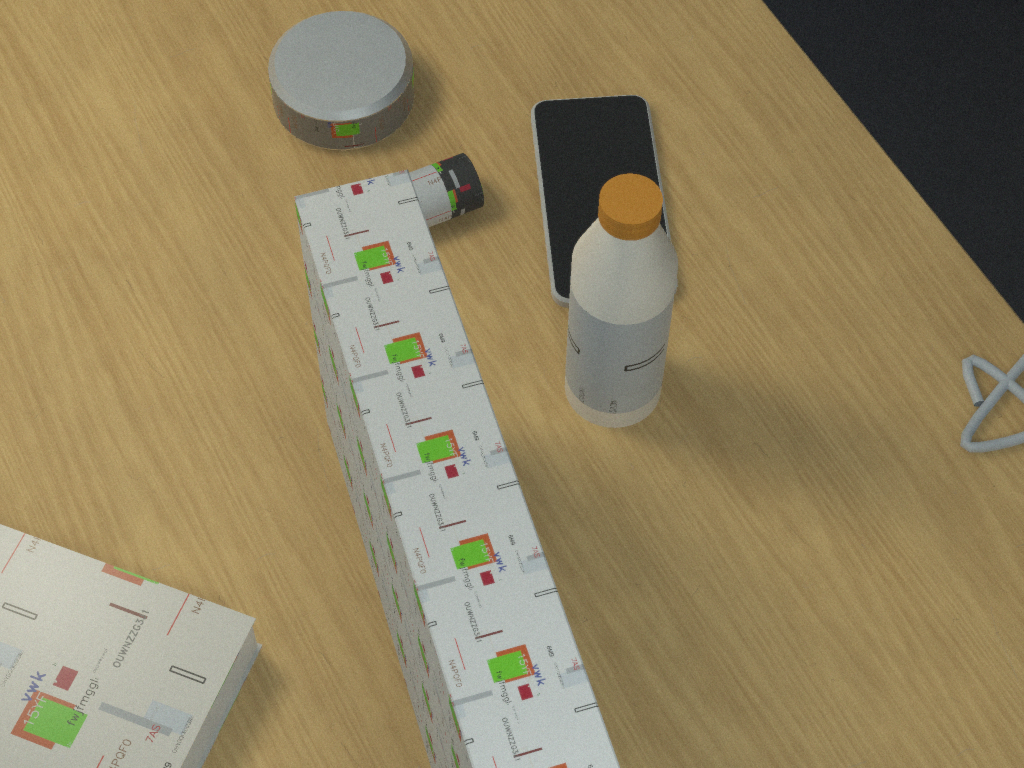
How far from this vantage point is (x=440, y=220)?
1089mm

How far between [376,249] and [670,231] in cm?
29.8

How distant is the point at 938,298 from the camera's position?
107.9 cm

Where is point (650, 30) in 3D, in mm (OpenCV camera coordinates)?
(86, -218, 1184)

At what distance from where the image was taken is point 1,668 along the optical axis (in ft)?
3.026

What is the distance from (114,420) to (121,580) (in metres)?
0.118

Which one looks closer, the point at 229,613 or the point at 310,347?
the point at 229,613

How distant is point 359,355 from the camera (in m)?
0.818

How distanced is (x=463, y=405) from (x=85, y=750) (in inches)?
10.27

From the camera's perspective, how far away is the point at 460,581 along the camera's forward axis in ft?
2.501

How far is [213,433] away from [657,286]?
0.857 feet

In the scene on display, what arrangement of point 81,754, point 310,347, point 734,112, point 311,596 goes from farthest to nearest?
point 734,112
point 310,347
point 311,596
point 81,754

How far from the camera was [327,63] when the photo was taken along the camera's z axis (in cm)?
112.2

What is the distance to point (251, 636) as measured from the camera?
3.108 feet

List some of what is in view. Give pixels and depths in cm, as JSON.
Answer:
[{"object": "bottle", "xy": [620, 306], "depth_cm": 93.5}]

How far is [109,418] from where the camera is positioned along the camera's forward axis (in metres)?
1.034

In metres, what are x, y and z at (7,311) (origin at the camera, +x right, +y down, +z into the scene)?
(-0.282, -0.040, 1.070)

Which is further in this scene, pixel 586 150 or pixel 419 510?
pixel 586 150
